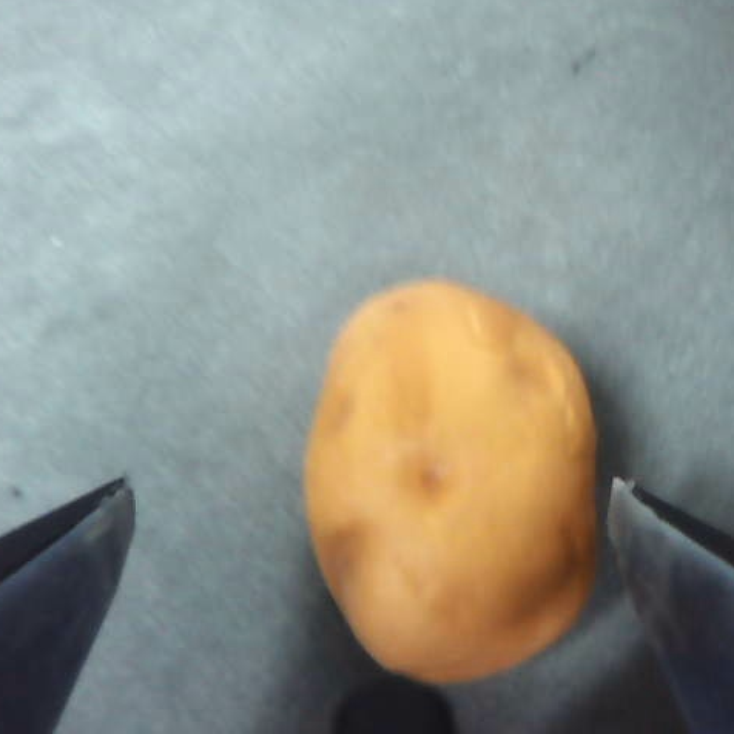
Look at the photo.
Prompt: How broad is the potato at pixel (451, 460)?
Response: 5.7 centimeters

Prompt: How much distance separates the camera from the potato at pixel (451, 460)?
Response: 12.5 centimeters

